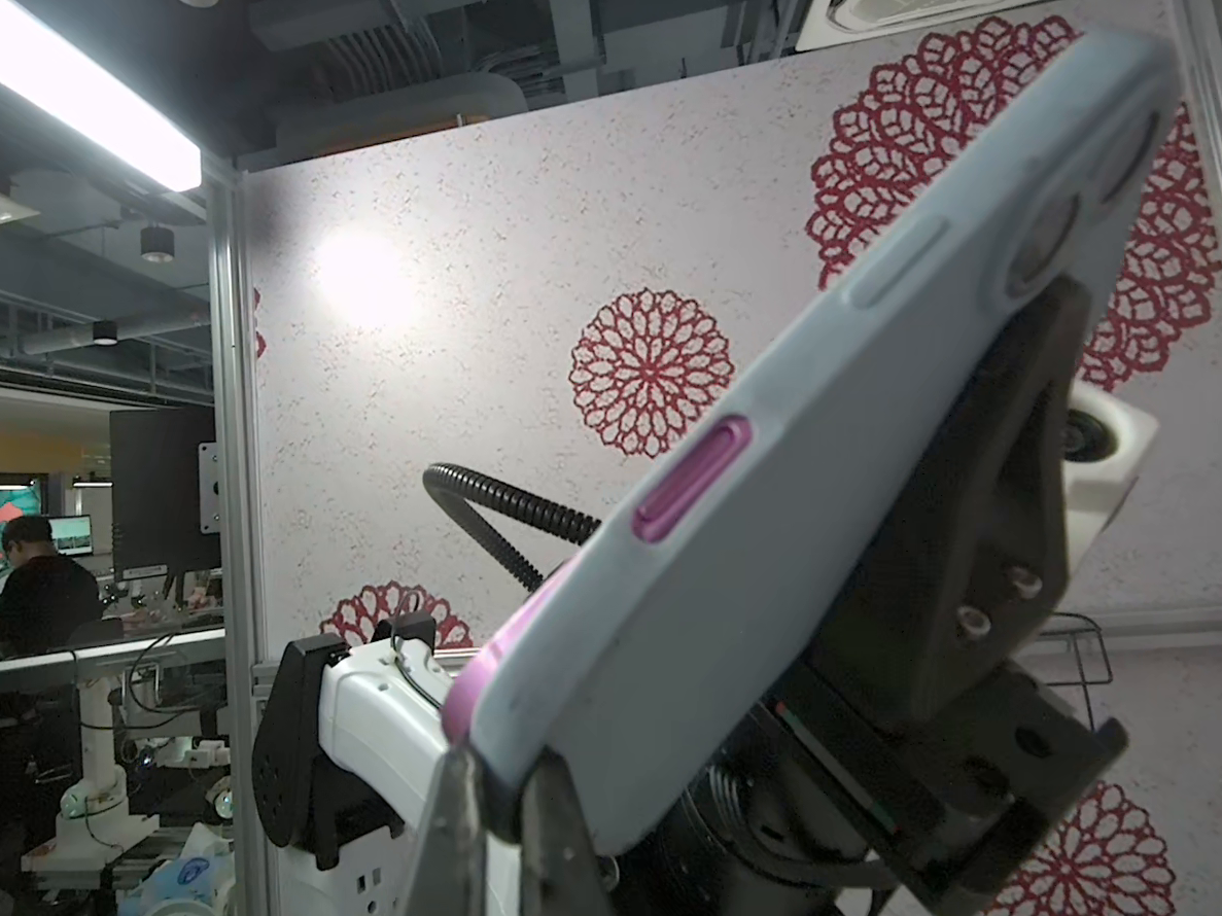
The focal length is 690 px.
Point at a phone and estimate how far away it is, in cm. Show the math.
Position in the image: (655, 636)
Endpoints: (507, 805), (1172, 52)
Apparent size = sqrt((1172 - 507)^2 + (805 - 52)^2) = 1005 px
Actual size: about 13.7 cm
Depth = focal length * actual size / apparent size = 690 * 13.7 / 1005 = 9.4 cm
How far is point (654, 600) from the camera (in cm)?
9.2
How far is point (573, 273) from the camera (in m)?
0.765
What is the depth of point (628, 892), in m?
0.230
